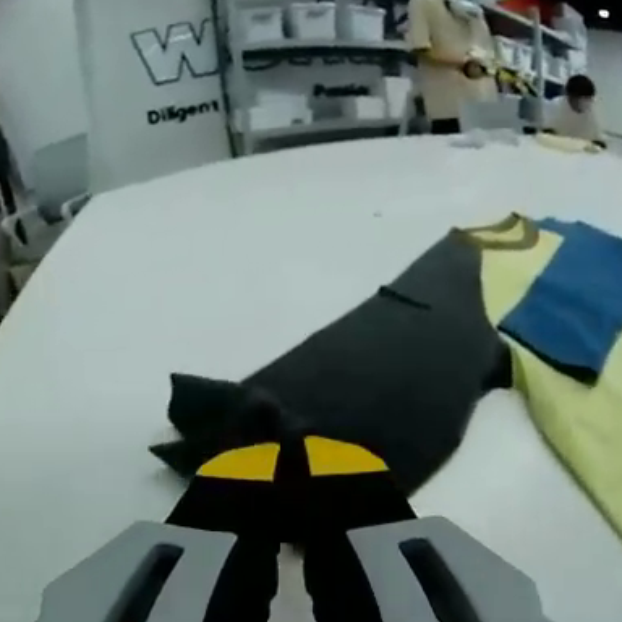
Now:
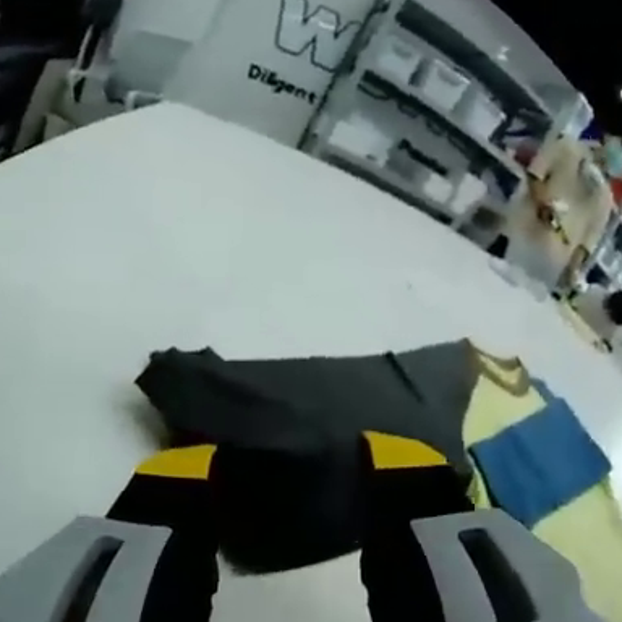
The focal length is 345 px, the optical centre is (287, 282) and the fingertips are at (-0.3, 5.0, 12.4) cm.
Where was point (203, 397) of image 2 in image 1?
[226, 423]
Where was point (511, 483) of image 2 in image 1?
[560, 333]
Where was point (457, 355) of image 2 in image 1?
[449, 247]
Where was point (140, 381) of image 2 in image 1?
[155, 449]
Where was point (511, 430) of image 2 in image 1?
[537, 282]
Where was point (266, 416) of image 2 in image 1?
[279, 411]
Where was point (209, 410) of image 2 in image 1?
[233, 432]
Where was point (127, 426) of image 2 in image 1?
[169, 482]
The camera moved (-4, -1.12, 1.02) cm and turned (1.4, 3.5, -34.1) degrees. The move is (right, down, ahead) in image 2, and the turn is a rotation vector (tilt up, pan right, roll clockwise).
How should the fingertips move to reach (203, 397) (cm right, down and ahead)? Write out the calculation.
In image 1: (226, 423)
Lens distortion: too large to triangulate
Depth ≈ 14.6 cm
Right of the camera ≈ -3.8 cm
Down from the camera ≈ 5.2 cm
From the fingertips = (right, down, depth) - fingertips = (-3.8, 5.2, 14.6) - (-0.3, 5.0, 12.4) = (-3.5, 0.2, 2.2) cm
If I closed now, would that point be between the fingertips? no
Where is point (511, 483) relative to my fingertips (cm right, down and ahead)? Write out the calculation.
In image 1: (560, 333)
Lens distortion: too large to triangulate
Depth ≈ 18.6 cm
Right of the camera ≈ 16.8 cm
Down from the camera ≈ 15.1 cm
From the fingertips = (right, down, depth) - fingertips = (16.8, 15.1, 18.6) - (-0.3, 5.0, 12.4) = (17.1, 10.1, 6.2) cm
If I closed now, would that point be between the fingertips? no
